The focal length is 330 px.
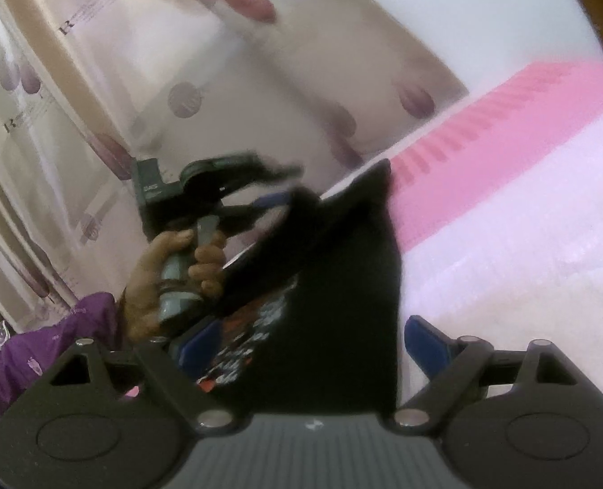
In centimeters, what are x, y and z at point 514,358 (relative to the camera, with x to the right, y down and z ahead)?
(5.9, 3.3, 7.6)

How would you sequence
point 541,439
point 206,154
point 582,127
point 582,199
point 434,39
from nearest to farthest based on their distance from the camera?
point 541,439 < point 582,199 < point 582,127 < point 434,39 < point 206,154

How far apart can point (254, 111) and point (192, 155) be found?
0.533ft

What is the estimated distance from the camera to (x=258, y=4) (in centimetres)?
48.2

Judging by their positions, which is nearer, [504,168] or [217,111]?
[504,168]

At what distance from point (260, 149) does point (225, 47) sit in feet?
0.711

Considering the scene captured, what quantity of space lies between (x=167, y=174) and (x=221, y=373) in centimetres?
50.7

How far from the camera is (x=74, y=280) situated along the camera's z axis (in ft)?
2.629

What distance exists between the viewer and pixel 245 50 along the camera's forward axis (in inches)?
21.16

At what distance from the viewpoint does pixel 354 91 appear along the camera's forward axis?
0.553 meters

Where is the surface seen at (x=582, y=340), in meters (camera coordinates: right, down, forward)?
(0.126, 0.044, 0.106)

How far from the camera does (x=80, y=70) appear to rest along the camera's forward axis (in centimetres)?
55.6

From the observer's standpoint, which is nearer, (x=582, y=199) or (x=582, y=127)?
(x=582, y=199)

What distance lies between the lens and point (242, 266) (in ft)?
1.550

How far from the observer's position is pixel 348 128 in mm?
582

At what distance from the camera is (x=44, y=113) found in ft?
2.043

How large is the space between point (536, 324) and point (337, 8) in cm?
58.2

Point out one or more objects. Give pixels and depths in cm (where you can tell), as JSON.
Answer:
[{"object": "pink-striped bed", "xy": [488, 157], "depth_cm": 30.3}, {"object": "purple sleeve", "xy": [40, 353]}, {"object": "small black T-shirt", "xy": [335, 309], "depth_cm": 26.8}]
